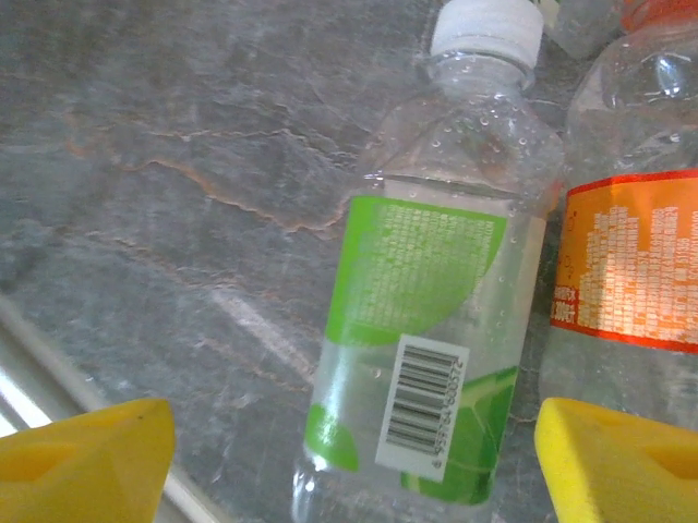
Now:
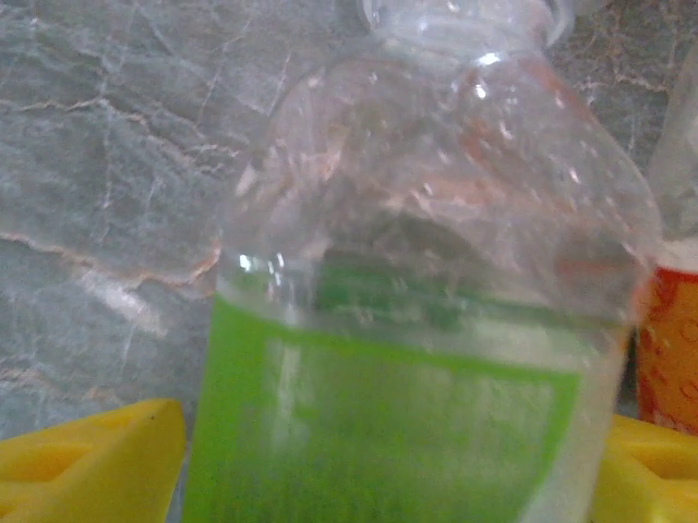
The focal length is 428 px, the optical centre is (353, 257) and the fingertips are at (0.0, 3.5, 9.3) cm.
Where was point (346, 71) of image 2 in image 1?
[415, 101]
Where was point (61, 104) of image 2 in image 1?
[265, 132]
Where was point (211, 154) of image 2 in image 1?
[340, 156]
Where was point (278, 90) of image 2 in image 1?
[380, 118]
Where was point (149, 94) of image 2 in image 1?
[310, 125]
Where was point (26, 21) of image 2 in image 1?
[253, 91]
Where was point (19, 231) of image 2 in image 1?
[236, 200]
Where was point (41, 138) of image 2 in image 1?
[253, 150]
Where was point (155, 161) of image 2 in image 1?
[310, 161]
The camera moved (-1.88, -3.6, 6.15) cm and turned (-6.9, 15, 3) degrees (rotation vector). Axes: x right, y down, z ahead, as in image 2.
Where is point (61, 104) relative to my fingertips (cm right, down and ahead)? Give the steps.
Match in image 1: (265, 132)
Lens distortion: small
Without the rotation = (265, 132) rotated by (6.9, -15, -3) degrees = (122, 66)
Disparity in x = 122 - 61 = 61 px
Pixels from centre = 122 - 353 = -231 px
Depth = (focal length * move right - pixels from centre * move ahead) / disparity = (428 * (-1.88) - (-231) * 6.15) / 61 = (-804.64 - (-1420.65)) / 61 = 616.01 / 61 = 10.1 cm
Right of the camera = (x - centre x) * depth / focal length = (61 - 353) * 10.1 / 428 = -6.9 cm
Down from the camera = (y - centre y) * depth / focal length = (104 - 257) * 10.1 / 428 = -3.6 cm
Offset = (right, down, depth) - fingertips = (-6.9, -3.6, 10.1) - (0.0, 3.5, 9.3) = (-6.9, -7.1, 0.8) cm
Between the fingers? no
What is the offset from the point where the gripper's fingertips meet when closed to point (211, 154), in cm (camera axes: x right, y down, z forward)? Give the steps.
Match in image 1: (340, 156)
Lens distortion: small
Without the rotation = (340, 156) rotated by (6.9, -15, -3) degrees = (214, 97)
Disparity in y = 97 - 154 = -57 px
Pixels from centre = 97 - 257 = -160 px
Depth = (focal length * move down - pixels from centre * move ahead) / disparity = (428 * (-3.6) - (-160) * 6.15) / (-57) = (-1540.8 - (-984)) / (-57) = -556.8 / (-57) = 9.8 cm
Right of the camera = (x - centre x) * depth / focal length = (211 - 353) * 9.8 / 428 = -3.3 cm
Down from the camera = (y - centre y) * depth / focal length = (154 - 257) * 9.8 / 428 = -2.4 cm
Offset = (right, down, depth) - fingertips = (-3.3, -2.4, 9.8) - (0.0, 3.5, 9.3) = (-3.3, -5.9, 0.5) cm
Between the fingers? no
